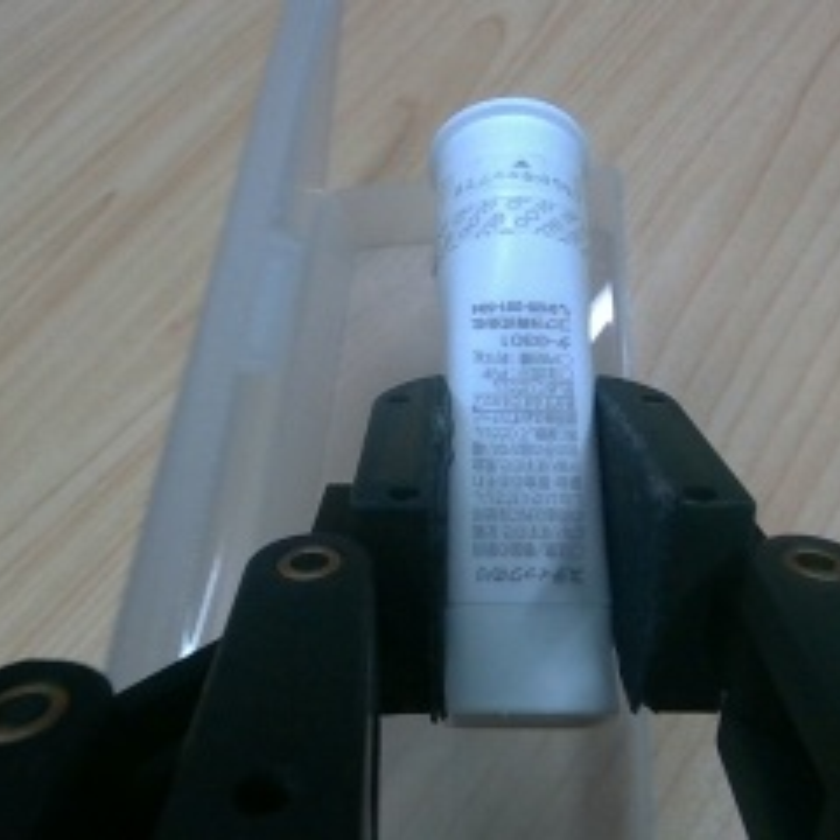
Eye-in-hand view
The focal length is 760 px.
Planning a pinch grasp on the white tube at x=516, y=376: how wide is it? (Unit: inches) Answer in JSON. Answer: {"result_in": 0.7}
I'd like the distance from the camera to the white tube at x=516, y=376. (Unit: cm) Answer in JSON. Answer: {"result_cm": 9.8}
